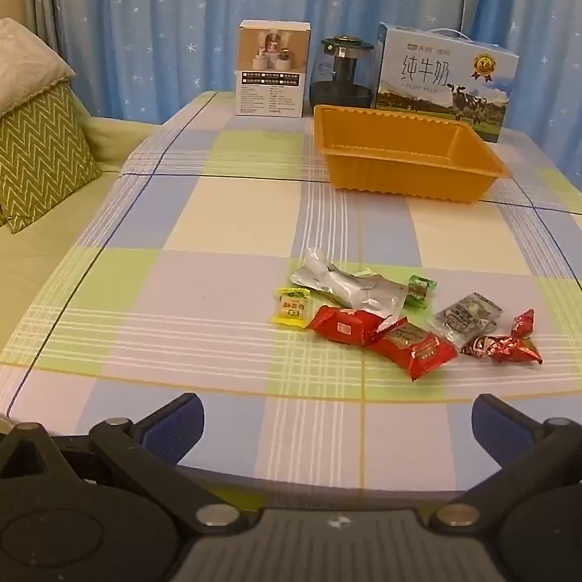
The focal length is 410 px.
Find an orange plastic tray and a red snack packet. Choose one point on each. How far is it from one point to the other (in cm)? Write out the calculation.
Orange plastic tray: at (420, 166), depth ≈ 50.7 cm
Red snack packet: at (418, 349), depth ≈ 32.5 cm
Gap across the image ≈ 21.6 cm
Depth gap = 50.7 - 32.5 = 18.2 cm
Straight-line distance = √(gap across the image² + depth gap²) = √(21.6² + 18.2²) = 28.2 cm
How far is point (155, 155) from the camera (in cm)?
59.0
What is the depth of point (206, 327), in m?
0.36
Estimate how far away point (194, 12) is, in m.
0.93
